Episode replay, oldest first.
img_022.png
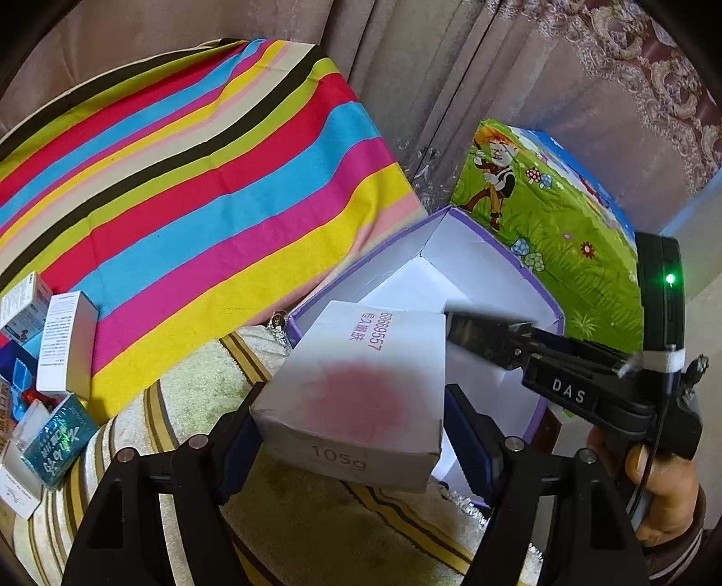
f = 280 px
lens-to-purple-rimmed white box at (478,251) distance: 37.1 centimeters
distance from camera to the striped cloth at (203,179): 27.1 centimeters
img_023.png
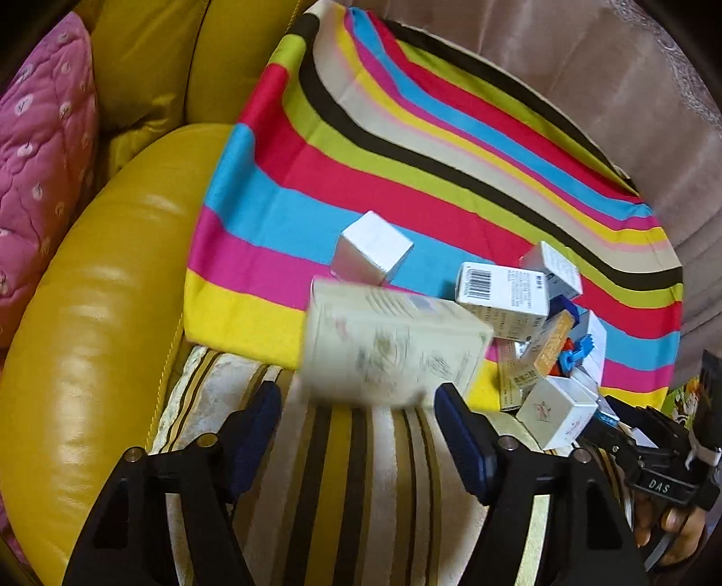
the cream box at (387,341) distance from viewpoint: 12.3 centimeters
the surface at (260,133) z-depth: 17.7 centimeters
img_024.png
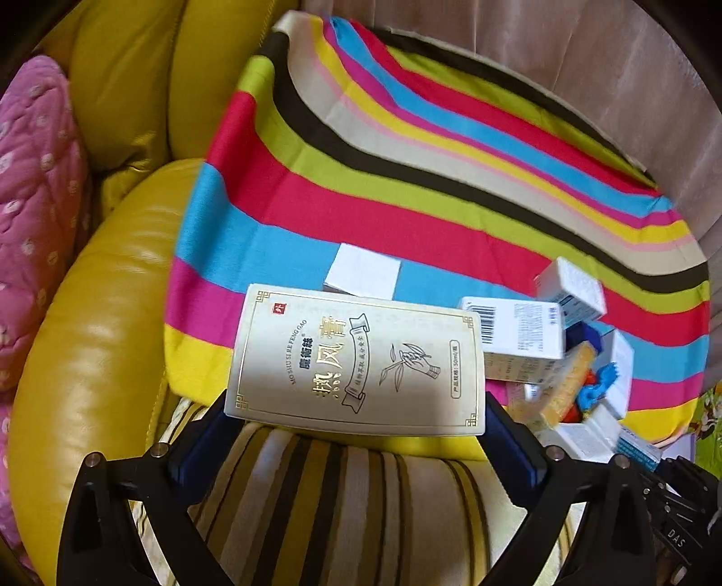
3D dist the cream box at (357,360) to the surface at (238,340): 4.1 centimeters
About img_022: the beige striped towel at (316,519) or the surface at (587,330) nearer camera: the beige striped towel at (316,519)
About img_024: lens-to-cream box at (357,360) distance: 8.9 centimeters
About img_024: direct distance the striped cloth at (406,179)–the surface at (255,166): 15.9 centimeters
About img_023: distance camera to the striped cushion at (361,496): 9.5 centimeters
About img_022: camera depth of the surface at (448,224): 37.2 centimeters
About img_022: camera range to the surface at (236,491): 6.3 centimeters
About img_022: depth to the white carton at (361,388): 9.6 centimeters
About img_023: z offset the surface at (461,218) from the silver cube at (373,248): 10.1 centimeters
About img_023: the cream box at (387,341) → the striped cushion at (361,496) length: 6.8 centimeters
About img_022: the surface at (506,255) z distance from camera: 34.6 centimeters
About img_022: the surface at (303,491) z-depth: 9.6 centimeters
